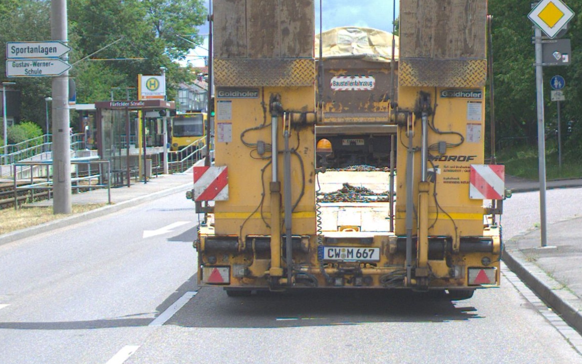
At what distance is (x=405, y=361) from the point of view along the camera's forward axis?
11827 millimetres

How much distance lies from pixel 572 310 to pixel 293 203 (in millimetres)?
2750

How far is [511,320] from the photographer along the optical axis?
560 inches

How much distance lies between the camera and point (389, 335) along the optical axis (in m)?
13.5

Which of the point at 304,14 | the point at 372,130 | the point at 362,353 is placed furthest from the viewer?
the point at 372,130

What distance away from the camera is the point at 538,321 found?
14.3 metres

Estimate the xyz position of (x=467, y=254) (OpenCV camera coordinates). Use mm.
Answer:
(1426, 583, 13943)

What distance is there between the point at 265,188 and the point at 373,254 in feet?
3.42

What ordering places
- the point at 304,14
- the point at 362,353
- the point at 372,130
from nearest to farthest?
the point at 362,353 < the point at 304,14 < the point at 372,130

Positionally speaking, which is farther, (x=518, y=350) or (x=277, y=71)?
(x=277, y=71)

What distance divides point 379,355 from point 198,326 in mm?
2230

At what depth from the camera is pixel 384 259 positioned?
1424cm

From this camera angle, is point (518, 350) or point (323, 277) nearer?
point (518, 350)

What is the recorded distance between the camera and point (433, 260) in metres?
13.9

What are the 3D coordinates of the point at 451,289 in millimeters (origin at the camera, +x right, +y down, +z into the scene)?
(1308, 872, 14082)

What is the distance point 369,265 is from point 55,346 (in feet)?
9.22

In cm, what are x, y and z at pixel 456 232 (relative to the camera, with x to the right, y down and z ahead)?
(133, 40, 1393)

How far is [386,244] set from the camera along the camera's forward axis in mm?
14076

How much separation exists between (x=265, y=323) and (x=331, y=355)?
2.10 meters

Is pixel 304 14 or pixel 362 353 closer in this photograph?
pixel 362 353

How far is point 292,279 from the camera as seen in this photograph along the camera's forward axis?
13.8 meters

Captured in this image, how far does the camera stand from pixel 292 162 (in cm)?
1393

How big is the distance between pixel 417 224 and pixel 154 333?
228 cm
